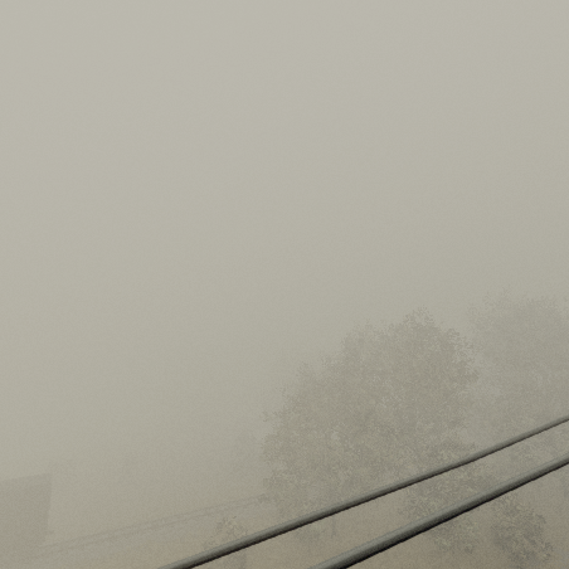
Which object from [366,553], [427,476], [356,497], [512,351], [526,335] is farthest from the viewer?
[512,351]

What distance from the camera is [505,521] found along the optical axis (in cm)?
2525

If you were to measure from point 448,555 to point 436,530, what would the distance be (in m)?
1.71

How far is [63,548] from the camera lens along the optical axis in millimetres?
32426

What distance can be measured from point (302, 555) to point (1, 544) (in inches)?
779

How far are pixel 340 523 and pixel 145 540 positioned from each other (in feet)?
48.3

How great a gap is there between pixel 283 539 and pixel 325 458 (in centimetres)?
735

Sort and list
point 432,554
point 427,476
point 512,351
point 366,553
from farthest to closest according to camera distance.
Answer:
point 512,351, point 432,554, point 427,476, point 366,553

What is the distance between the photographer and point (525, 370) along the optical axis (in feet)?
112

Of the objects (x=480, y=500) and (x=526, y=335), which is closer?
(x=480, y=500)

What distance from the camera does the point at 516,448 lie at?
32.0 metres

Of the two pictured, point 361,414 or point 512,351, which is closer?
point 361,414

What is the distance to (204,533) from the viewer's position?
34.2 meters

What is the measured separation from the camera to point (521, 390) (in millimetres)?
33409

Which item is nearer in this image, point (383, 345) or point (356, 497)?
point (356, 497)
